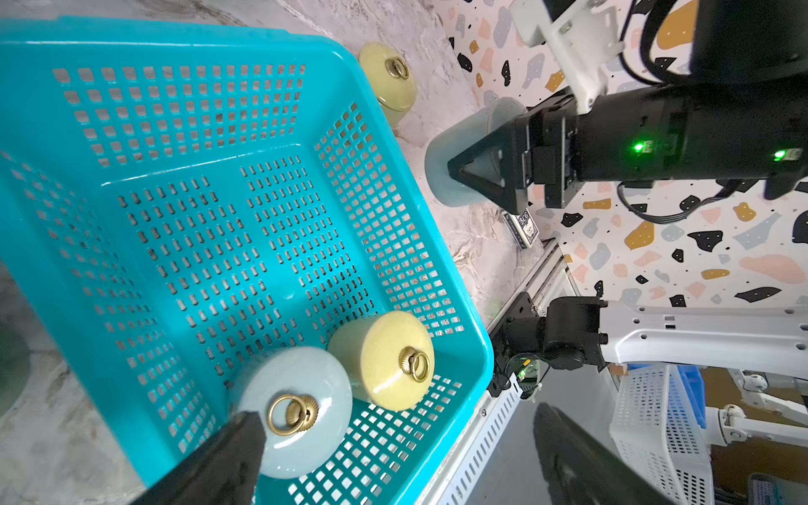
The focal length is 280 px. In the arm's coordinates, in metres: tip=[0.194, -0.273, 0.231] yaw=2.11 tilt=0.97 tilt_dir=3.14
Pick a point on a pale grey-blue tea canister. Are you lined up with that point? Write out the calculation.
Pale grey-blue tea canister: pixel (301, 410)
Going straight down, the gripper lands at: (291, 393)
Offset right in the image ≈ 0.007 m
Offset up in the image ≈ -0.010 m
Image right, in the arm's axes = (cos(yaw), sin(yaw)) = (cos(2.11), sin(2.11)) = (-0.513, 0.858)
Image up, in the arm's axes = (-sin(yaw), cos(yaw)) = (-0.858, -0.513)
Move = offset right · image right + offset up · image up = 0.007 · (-0.513, 0.858) + (-0.010) · (-0.858, -0.513) = (0.005, 0.011) m
Target = tip + move = (0.194, -0.273) + (0.005, 0.011) = (0.199, -0.262) m
Length of the move = √(0.005² + 0.011²) = 0.012 m
Lined up (within 0.02 m)? 0.012 < 0.02, so yes
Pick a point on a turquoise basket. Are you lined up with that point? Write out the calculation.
Turquoise basket: pixel (175, 30)
Going straight down, the gripper lands at: (291, 393)
Offset right in the image ≈ -0.101 m
Offset up in the image ≈ 0.206 m
Image right, in the arm's axes = (cos(yaw), sin(yaw)) = (cos(2.11), sin(2.11)) = (-0.513, 0.858)
Image up, in the arm's axes = (-sin(yaw), cos(yaw)) = (-0.858, -0.513)
Move = offset right · image right + offset up · image up = -0.101 · (-0.513, 0.858) + 0.206 · (-0.858, -0.513) = (-0.125, -0.192) m
Target = tip + move = (0.194, -0.273) + (-0.125, -0.192) = (0.069, -0.465) m
Length of the move = √((-0.125)² + (-0.192)²) = 0.229 m
Lined up (within 0.02 m)? 0.229 ≥ 0.02, so no
